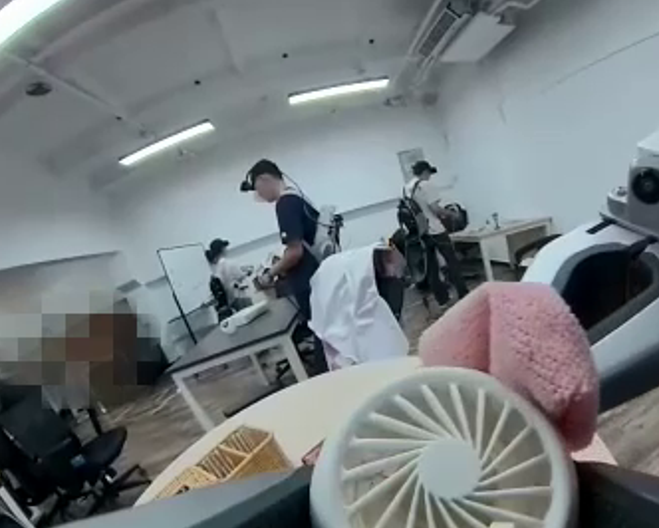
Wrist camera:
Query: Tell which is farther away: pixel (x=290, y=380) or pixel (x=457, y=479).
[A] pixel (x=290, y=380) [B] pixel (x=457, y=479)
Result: A
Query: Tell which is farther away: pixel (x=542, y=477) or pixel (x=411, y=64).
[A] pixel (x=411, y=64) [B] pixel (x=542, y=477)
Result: A
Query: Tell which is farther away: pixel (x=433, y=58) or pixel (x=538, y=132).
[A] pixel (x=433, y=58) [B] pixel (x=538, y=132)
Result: A
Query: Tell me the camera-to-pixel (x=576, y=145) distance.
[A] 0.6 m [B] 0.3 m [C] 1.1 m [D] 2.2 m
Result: D
